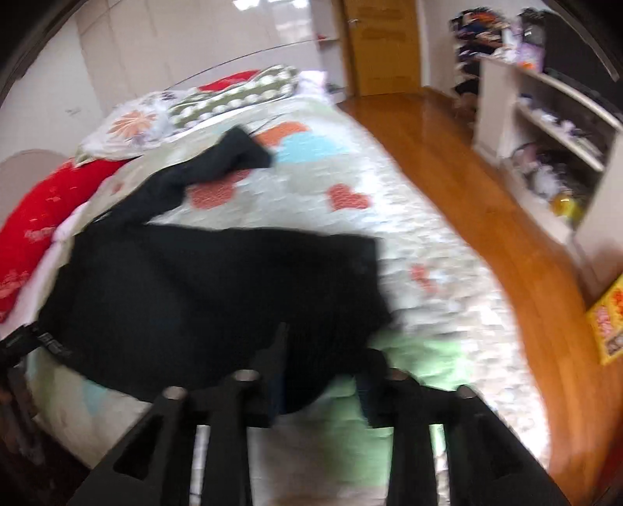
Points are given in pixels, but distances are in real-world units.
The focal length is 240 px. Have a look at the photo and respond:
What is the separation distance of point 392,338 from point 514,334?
109 millimetres

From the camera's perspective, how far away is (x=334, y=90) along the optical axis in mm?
1987

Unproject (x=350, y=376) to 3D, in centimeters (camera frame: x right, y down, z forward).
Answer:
(1.7, 5.6, 11.4)

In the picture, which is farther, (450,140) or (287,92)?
(450,140)

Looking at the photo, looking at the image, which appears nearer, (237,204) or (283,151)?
(237,204)

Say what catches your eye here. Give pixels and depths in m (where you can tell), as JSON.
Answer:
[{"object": "door", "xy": [382, 46]}, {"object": "pants", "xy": [203, 288], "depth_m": 0.171}]

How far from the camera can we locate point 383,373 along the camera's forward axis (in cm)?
8.1

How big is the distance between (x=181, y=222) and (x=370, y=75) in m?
2.79

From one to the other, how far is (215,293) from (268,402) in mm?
118

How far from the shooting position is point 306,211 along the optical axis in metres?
0.21

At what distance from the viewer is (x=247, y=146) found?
0.791 feet

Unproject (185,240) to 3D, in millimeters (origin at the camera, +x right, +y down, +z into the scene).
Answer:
(-132, -28, 213)

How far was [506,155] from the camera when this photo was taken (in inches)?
37.02

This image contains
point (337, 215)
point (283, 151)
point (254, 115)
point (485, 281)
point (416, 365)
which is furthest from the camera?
point (254, 115)

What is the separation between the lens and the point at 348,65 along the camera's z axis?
190.3cm

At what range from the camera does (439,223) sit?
235 mm

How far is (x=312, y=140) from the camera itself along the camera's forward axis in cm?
30.0

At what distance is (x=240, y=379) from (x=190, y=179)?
281 mm
